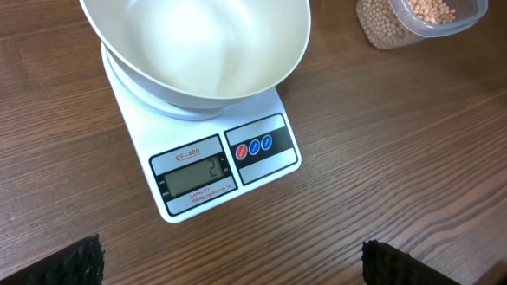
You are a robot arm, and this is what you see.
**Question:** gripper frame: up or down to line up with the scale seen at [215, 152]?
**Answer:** down

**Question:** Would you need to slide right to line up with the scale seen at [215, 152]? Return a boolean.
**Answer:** false

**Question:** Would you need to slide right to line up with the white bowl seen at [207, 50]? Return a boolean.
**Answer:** false

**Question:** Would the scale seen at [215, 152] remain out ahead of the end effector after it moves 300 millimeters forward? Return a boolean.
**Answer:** false

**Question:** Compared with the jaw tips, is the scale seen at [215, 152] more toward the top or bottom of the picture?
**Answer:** top

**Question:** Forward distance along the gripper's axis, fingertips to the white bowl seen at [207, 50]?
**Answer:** ~0.206 meters

